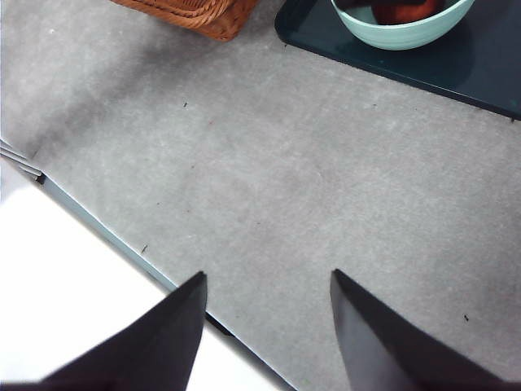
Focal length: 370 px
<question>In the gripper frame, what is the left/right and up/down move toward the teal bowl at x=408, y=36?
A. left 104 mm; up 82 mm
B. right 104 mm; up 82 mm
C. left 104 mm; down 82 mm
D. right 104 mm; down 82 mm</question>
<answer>B</answer>
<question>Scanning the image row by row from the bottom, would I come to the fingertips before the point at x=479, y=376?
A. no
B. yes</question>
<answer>A</answer>
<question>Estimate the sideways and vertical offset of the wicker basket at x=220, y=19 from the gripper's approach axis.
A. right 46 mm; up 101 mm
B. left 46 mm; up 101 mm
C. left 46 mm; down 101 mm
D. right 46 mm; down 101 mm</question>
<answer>B</answer>
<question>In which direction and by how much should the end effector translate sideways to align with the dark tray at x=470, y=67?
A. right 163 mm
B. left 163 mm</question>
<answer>A</answer>
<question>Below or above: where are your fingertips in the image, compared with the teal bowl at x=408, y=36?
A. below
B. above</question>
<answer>A</answer>
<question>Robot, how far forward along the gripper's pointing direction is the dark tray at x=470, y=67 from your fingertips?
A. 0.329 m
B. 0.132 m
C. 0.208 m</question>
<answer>C</answer>
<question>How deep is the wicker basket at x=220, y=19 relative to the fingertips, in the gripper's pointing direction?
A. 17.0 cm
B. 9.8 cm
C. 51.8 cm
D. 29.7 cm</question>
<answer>D</answer>
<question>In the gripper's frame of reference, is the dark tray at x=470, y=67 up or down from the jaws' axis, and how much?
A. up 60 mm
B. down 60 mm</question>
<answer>A</answer>
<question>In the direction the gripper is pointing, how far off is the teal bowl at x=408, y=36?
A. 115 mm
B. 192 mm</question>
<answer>B</answer>
